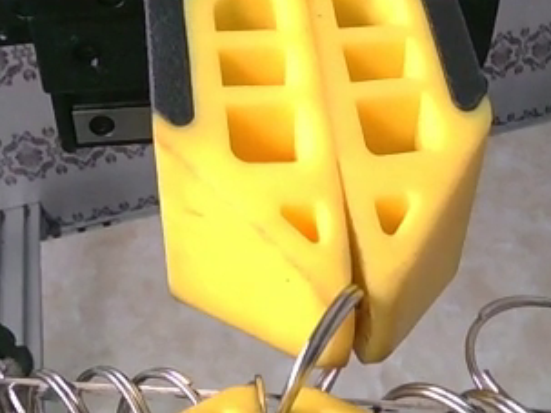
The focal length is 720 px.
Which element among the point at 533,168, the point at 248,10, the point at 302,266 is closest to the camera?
the point at 302,266

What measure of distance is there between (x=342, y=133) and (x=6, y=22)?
0.591 ft

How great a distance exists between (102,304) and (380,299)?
690mm

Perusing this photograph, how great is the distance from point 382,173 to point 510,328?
0.638 m

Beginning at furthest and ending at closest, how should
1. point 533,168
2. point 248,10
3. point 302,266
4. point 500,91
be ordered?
point 500,91, point 533,168, point 248,10, point 302,266

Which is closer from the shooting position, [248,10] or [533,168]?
[248,10]

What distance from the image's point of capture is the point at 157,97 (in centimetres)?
10.3

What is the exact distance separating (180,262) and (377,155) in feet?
0.114

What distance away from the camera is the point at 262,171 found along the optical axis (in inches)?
3.87

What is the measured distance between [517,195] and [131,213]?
1.501 feet

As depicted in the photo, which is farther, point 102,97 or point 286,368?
point 286,368

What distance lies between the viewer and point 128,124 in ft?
0.564

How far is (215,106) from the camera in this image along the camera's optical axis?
10.3 centimetres

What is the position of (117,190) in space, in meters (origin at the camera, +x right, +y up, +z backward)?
(-0.197, 0.021, -0.889)

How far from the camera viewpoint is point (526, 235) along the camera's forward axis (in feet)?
2.548

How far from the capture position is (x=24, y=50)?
0.735 m

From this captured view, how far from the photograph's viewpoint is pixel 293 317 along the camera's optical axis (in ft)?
0.325

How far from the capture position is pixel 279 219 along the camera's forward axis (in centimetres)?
9.5

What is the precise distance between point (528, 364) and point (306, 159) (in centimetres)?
62.3

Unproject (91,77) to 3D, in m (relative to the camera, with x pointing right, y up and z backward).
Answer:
(-0.041, 0.029, -0.156)

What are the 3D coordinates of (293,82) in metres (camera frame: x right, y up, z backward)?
(0.003, 0.019, -0.106)

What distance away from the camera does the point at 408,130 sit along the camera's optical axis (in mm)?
110

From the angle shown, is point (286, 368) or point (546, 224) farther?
point (546, 224)
